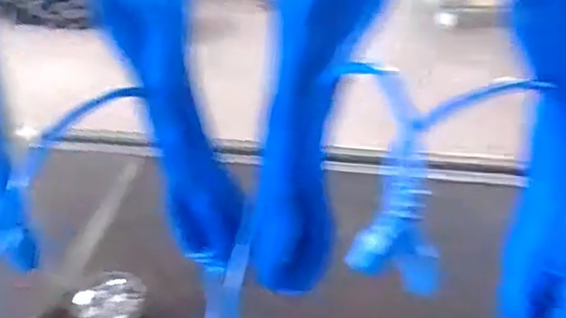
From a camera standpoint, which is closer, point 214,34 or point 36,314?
point 214,34

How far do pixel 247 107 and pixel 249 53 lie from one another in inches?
1.96

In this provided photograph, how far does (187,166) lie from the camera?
1.937ft

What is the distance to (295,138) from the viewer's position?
52.8 centimetres

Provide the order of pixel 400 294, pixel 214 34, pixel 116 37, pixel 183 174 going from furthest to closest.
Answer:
pixel 400 294 > pixel 183 174 > pixel 214 34 > pixel 116 37

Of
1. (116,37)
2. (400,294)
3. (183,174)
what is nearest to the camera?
(116,37)

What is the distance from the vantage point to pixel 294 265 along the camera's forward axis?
1.977 feet

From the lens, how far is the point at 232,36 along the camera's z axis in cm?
52.9

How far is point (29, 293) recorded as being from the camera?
1.024m

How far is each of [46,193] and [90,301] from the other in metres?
0.203

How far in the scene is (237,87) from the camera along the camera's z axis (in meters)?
0.555

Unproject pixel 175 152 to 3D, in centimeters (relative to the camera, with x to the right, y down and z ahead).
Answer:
(-9.7, -0.5, 57.5)

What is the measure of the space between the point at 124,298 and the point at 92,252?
6.32 inches

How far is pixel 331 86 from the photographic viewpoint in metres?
0.499

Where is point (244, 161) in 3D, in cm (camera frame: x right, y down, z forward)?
(-3.6, 0.3, 58.4)

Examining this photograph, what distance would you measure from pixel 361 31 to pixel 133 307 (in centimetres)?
67.3

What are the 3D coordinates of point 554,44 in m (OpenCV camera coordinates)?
(0.176, -0.076, 0.449)

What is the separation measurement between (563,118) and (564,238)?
107 millimetres

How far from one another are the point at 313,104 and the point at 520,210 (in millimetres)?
198

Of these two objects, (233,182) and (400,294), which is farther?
(400,294)

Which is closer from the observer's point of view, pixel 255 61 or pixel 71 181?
pixel 255 61

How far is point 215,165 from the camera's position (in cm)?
58.9

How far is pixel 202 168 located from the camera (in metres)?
0.589
